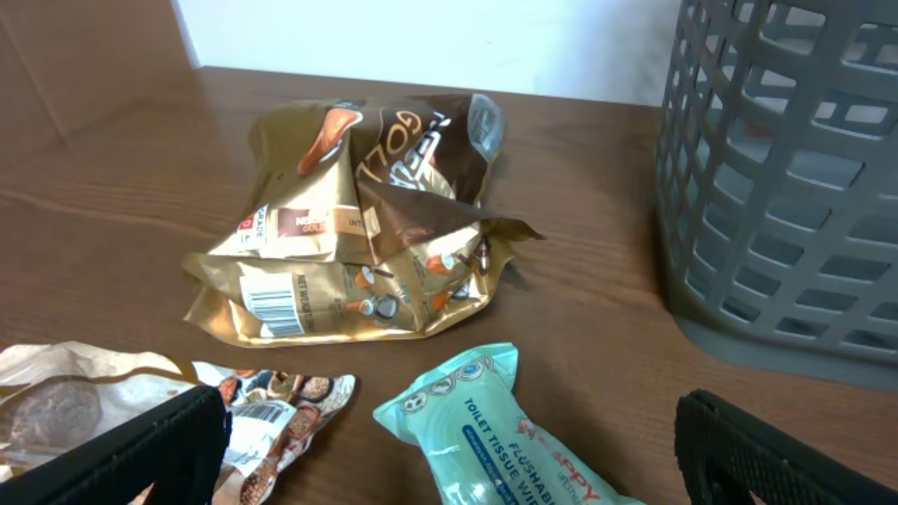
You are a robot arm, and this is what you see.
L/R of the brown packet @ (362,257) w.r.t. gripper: left
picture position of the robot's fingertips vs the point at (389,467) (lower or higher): higher
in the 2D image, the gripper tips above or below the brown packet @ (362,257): below
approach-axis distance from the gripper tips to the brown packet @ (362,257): 16.2cm
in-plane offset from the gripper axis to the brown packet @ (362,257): 5.1cm to the left, 4.5cm down
